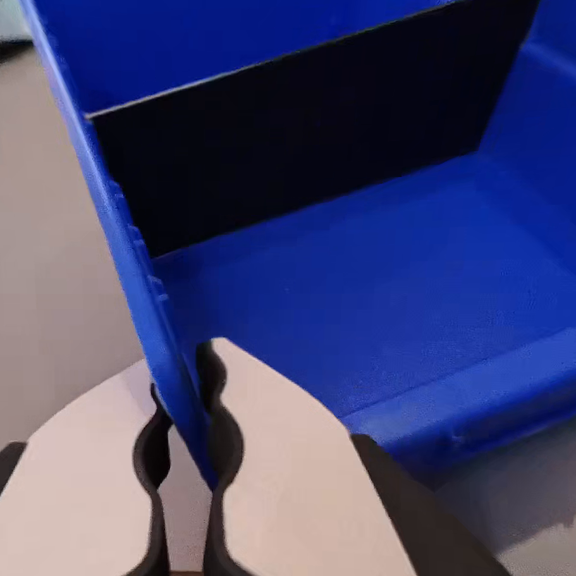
Operator: ok so pixel <459, 492> and the black divider at <306, 114>, which one is further away from the camera in this shot
Tell me briefly.
Robot: The black divider at <306, 114>.
Operator: Where along the depth axis is pixel <443, 416>, counting from the camera in inches? Tell me briefly.
Robot: Around 5.2 in.
Operator: Range to pixel <574, 497> in inches? Tell me briefly.
Robot: 7.9 in or so.
Operator: Report the depth value at pixel <338, 402>. Answer in inches. Tell me briefly.
Robot: 7.9 in.
Operator: Quick one: depth of pixel <430, 245> in inches? Tell me briefly.
Robot: 10.3 in or so.
Operator: Is the distance from the camera to pixel <435, 398> smaller than the distance from the camera to pixel <25, 386>? (Y/N)
Robot: Y.
Operator: Straight-line distance, pixel <25, 386> to the black divider at <306, 114> in inches? Tell me briefly.
Robot: Around 8.0 in, point to point.
